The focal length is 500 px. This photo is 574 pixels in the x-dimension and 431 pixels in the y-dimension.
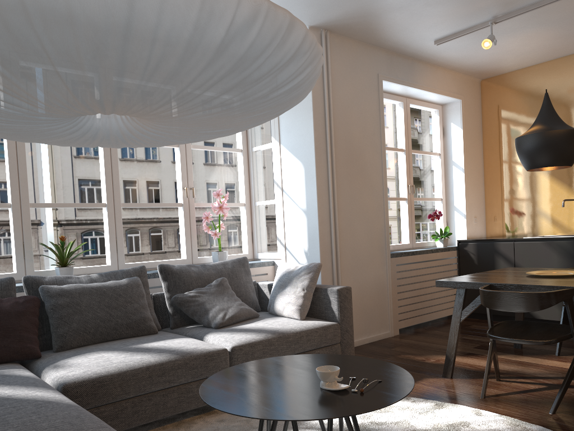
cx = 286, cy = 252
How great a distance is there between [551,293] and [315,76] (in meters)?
1.90

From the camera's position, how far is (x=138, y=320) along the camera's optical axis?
325 centimetres

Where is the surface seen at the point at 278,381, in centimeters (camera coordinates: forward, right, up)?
(199, -3, -52)

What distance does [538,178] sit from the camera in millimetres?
5564

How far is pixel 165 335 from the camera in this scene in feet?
10.7

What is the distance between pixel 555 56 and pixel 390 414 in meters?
4.52

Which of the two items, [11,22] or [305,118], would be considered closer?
[11,22]

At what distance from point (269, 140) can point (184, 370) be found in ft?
166

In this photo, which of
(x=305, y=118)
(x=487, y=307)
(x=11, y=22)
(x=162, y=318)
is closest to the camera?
(x=11, y=22)

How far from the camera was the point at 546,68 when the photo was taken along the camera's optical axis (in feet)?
17.8

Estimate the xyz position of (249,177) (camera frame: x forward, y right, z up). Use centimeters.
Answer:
(494, -38, 75)

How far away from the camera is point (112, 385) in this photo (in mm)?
2491

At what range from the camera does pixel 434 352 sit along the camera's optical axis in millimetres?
4161

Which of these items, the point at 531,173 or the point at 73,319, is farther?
the point at 531,173

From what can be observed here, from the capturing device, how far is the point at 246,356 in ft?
9.93

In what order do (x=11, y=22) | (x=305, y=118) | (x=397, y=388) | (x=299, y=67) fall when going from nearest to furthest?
(x=11, y=22), (x=299, y=67), (x=397, y=388), (x=305, y=118)

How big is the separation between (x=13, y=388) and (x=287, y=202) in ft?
9.25

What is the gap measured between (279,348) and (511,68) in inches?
175

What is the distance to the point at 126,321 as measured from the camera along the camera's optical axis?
320 cm

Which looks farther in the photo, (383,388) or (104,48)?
(383,388)

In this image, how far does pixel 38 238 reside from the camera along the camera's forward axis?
51.5 meters

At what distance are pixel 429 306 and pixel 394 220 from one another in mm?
45437

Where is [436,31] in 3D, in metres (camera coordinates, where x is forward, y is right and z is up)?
(4.43, 1.34, 1.97)
